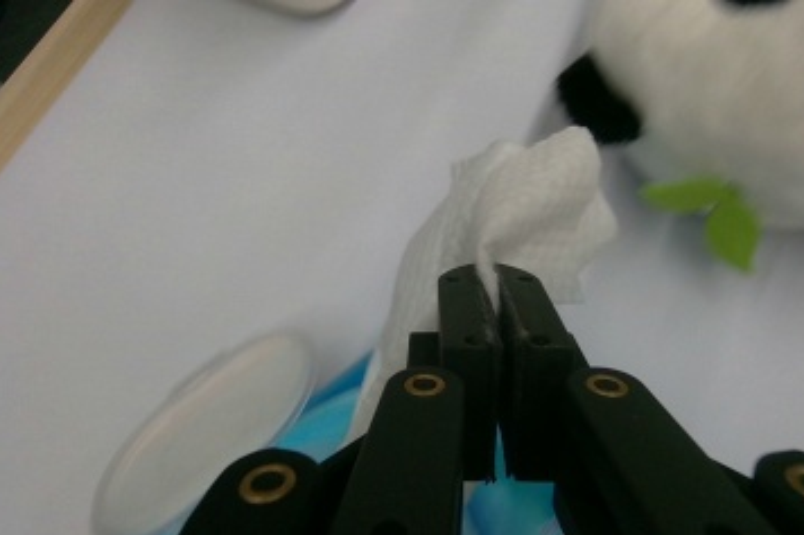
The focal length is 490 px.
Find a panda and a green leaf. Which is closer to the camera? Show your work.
Panda: at (755, 93), depth ≈ 14.7 cm
Green leaf: at (730, 222), depth ≈ 17.9 cm
Depths: 14.7 < 17.9
Answer: panda
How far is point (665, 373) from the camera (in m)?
0.199
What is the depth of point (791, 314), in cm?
19.8
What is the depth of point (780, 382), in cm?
19.0
